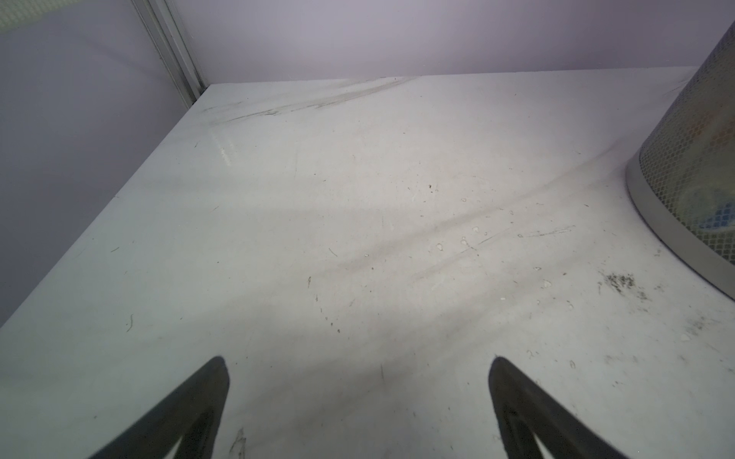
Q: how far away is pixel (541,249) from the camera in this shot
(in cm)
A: About 18.5cm.
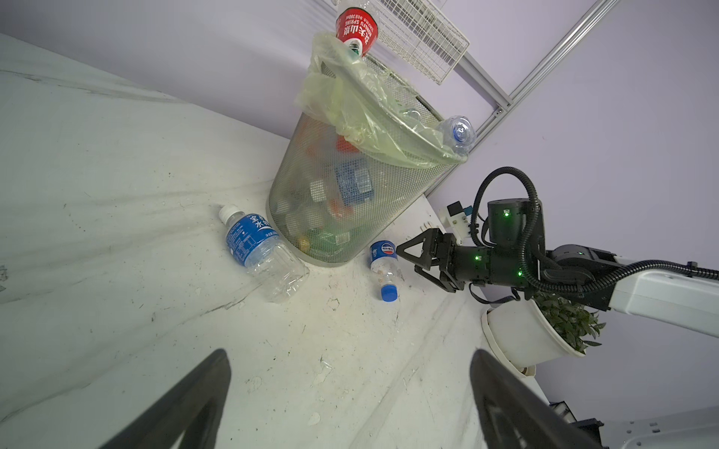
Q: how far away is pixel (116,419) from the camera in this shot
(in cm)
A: About 22.6cm.
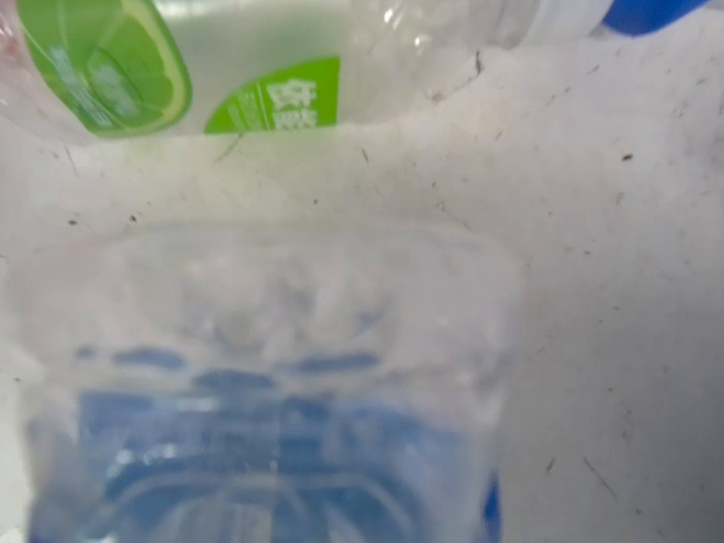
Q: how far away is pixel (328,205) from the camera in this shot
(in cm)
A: About 15.0cm.
